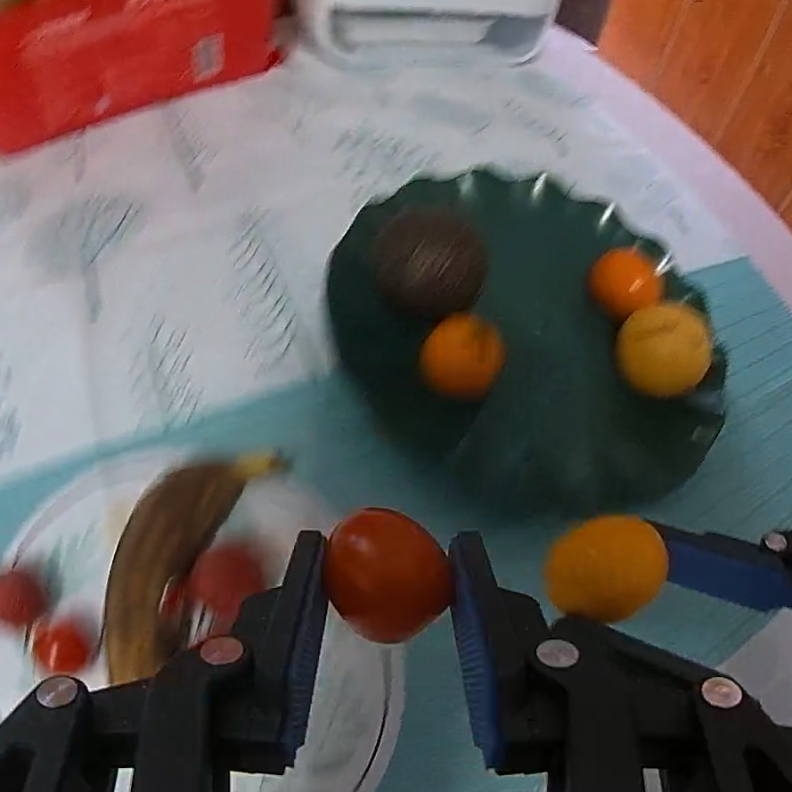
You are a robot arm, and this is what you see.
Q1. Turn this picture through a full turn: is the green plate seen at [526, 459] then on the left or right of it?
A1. Right

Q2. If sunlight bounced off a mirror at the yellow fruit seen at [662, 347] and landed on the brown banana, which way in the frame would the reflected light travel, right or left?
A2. Left

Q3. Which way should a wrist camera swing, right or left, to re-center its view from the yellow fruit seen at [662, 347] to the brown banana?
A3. Left

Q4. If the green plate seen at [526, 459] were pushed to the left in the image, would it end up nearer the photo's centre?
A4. Yes

